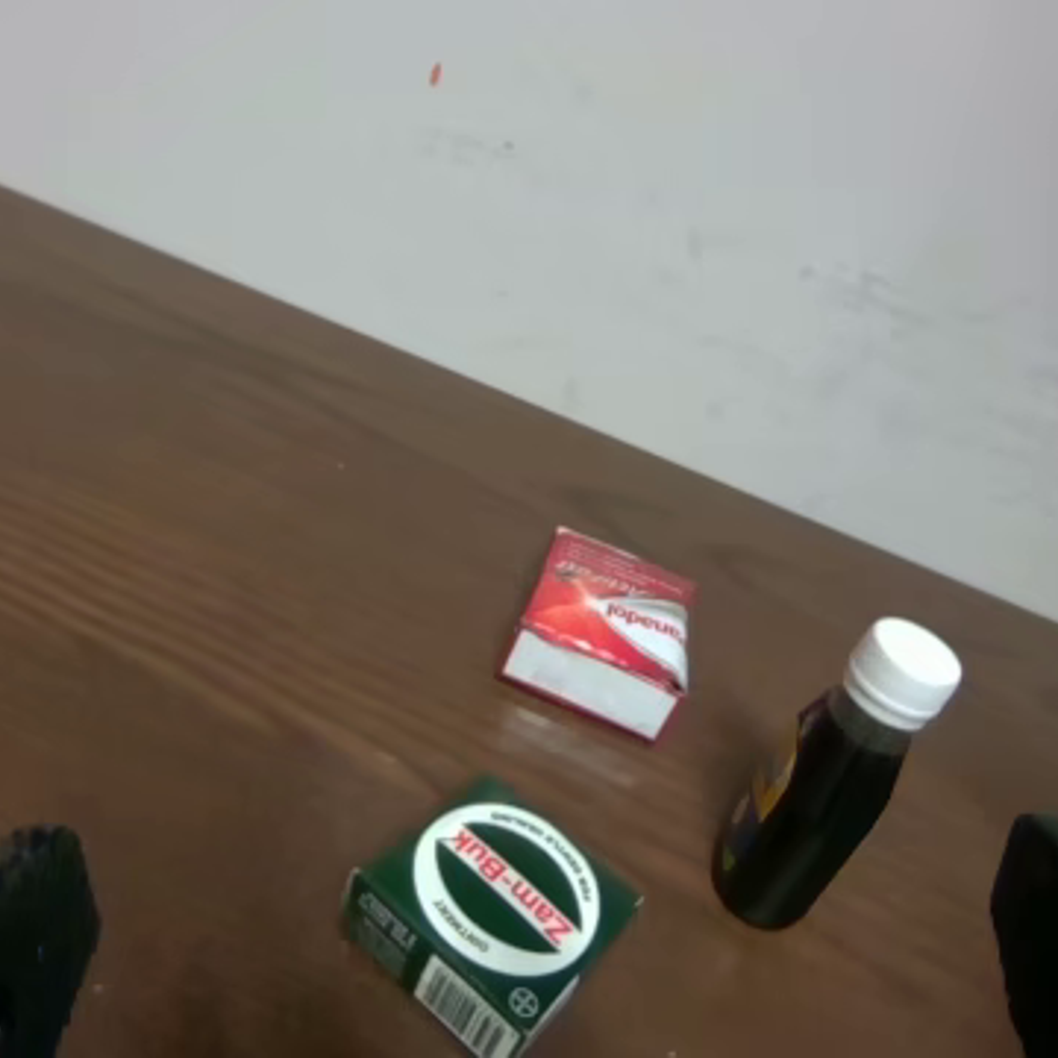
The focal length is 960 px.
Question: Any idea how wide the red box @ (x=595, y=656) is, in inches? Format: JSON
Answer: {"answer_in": 2.6}

